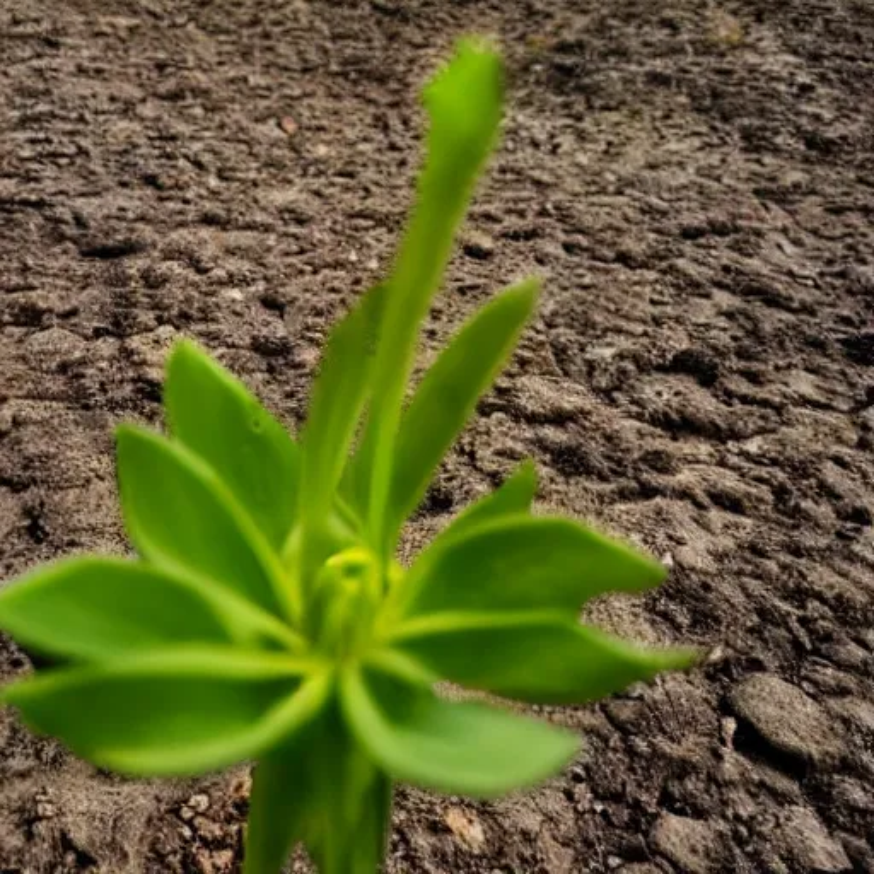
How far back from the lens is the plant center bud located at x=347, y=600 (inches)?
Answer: 8.7 in
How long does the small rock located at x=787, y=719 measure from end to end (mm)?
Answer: 25 mm
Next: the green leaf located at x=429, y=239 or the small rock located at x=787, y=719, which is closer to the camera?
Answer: the green leaf
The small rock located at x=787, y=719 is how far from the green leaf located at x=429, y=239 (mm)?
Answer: 161 mm
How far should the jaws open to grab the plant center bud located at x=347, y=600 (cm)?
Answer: 0.9 cm
